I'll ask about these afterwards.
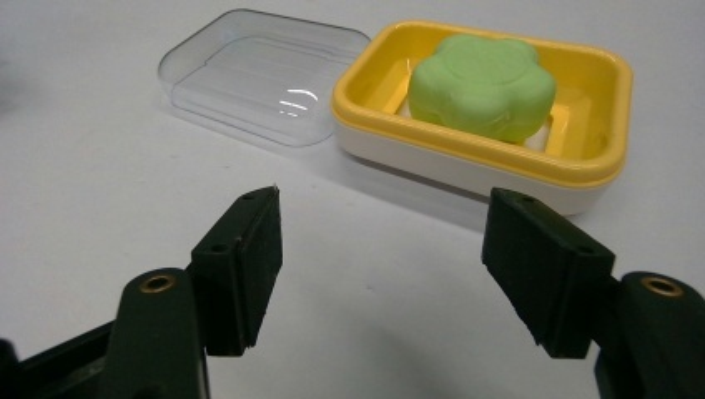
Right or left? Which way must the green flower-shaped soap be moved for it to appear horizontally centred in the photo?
left
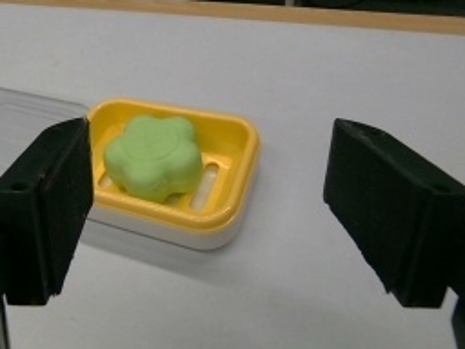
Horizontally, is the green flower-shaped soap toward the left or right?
left
